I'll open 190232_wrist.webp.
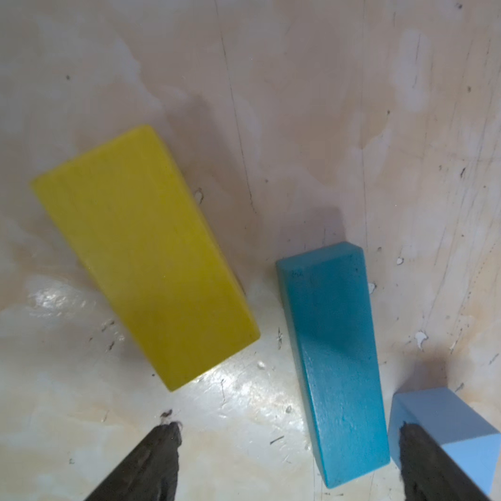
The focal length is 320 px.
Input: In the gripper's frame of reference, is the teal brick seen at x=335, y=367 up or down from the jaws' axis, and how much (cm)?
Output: 0.5 cm up
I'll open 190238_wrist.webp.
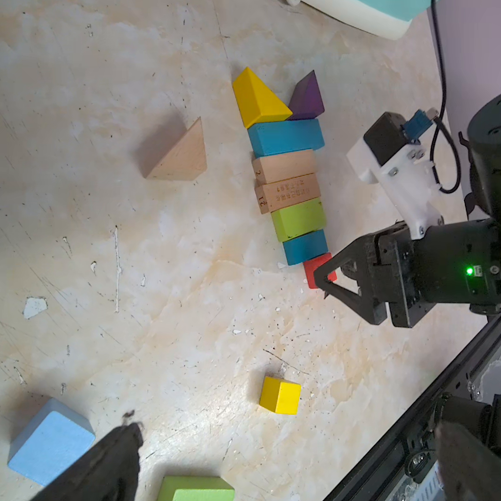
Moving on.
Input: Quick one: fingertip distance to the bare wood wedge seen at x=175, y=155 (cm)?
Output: around 20.4 cm
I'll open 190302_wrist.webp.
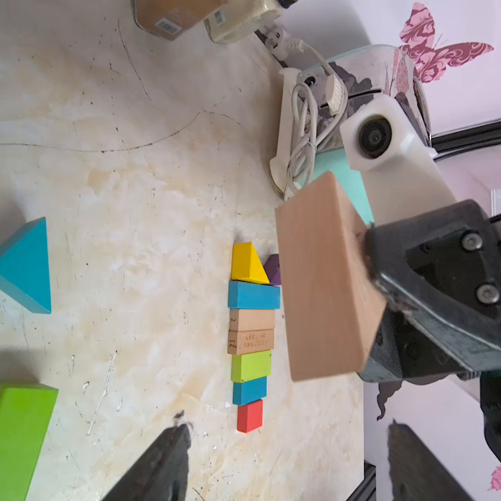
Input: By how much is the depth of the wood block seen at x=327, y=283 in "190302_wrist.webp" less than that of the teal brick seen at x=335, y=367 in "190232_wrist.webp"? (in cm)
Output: 2.5 cm
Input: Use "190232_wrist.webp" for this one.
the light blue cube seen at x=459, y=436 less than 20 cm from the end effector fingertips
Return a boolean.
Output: true
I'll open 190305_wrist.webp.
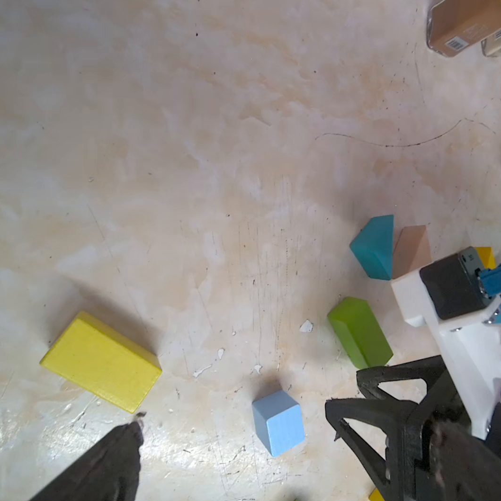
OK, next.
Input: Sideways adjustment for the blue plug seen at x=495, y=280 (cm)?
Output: 11.9 cm to the right
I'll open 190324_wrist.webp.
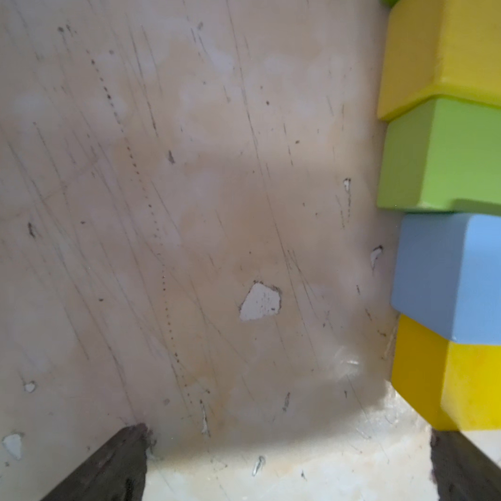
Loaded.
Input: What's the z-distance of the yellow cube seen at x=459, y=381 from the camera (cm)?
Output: around 8.5 cm
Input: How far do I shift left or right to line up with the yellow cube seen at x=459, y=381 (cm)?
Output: 4.7 cm to the right
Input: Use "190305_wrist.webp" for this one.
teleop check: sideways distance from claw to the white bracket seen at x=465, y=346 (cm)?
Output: 10.2 cm to the right
